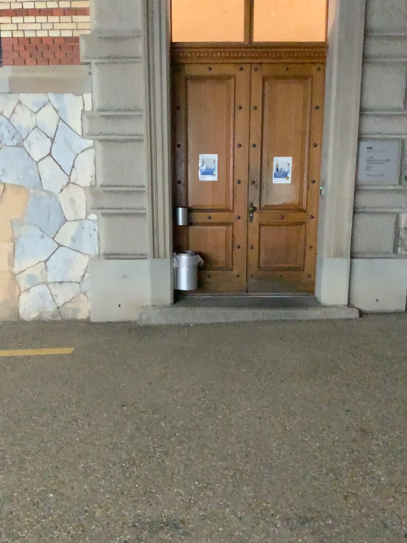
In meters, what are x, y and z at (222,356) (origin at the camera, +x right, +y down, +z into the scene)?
(0.18, 0.82, 4.05)

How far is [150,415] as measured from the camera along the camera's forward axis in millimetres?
3076

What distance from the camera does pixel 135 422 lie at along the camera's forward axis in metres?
3.00

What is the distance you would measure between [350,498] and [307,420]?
729 mm

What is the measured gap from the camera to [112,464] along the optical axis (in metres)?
2.56

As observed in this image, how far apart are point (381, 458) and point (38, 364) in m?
2.86

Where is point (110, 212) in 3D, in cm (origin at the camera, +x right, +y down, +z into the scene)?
(-102, -59, 499)

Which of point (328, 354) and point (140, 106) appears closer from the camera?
point (328, 354)

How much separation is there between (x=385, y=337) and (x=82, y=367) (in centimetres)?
283

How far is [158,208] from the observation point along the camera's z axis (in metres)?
4.89

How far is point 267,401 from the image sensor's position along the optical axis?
322 cm

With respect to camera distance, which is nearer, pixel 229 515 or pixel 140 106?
pixel 229 515

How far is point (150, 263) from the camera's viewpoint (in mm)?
4977

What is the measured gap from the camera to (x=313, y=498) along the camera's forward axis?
7.38 ft

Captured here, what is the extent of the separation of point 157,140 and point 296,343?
2.53 meters

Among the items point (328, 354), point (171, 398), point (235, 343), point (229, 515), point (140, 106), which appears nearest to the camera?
point (229, 515)

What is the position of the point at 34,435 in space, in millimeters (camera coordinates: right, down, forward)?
(-1086, 1089, 2895)

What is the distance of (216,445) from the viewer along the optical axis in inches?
107

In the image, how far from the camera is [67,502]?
2271mm

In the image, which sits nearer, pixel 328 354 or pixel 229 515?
pixel 229 515

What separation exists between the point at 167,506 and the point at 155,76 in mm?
3971

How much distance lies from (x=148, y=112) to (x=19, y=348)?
8.90 ft

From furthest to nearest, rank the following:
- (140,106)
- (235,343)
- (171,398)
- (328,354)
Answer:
(140,106)
(235,343)
(328,354)
(171,398)
